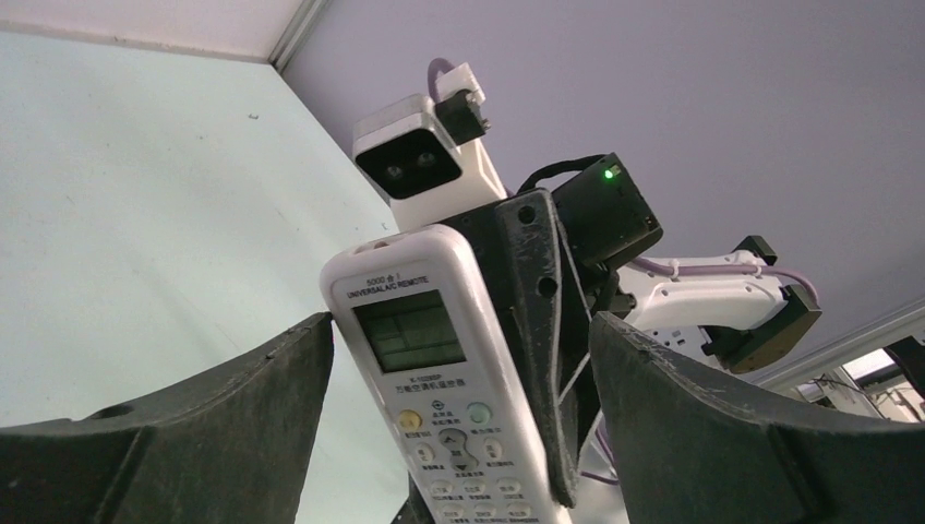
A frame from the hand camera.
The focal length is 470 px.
If I'm looking through this camera, how far away is the remote control at 436,370? I need it in cm. Leave out the unit.
14
